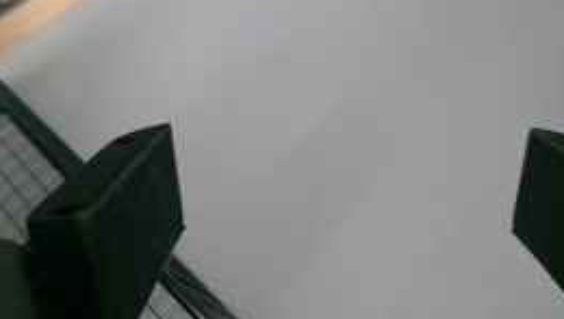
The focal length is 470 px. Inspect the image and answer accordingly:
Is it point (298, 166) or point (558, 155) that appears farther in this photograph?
point (298, 166)

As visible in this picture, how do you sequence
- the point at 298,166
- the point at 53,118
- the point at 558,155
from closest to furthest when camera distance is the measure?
the point at 558,155 < the point at 298,166 < the point at 53,118

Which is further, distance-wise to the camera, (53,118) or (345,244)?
(53,118)

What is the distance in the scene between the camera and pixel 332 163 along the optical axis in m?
0.290

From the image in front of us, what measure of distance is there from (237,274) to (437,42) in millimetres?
205

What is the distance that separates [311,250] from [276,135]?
0.079m

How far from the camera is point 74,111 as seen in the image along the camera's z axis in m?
0.333

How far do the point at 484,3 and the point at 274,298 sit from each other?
0.254 meters

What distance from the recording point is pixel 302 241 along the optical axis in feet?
0.887

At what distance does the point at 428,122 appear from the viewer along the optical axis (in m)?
0.293

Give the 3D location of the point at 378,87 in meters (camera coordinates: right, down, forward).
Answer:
(0.065, -0.048, 0.312)

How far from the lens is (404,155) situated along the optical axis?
0.938 feet

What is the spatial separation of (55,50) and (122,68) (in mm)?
59

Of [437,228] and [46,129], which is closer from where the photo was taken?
[437,228]

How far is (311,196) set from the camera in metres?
0.282

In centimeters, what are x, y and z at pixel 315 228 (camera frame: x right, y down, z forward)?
(2.0, 4.0, 27.3)

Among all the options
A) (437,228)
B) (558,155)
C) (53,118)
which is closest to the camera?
(558,155)

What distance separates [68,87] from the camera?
34.4 cm

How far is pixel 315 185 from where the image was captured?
285mm

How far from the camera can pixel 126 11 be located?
1.227 feet

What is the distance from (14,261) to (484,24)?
331 mm

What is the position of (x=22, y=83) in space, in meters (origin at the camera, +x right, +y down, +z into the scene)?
(-0.185, -0.054, 0.353)

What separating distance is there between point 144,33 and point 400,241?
0.241 meters
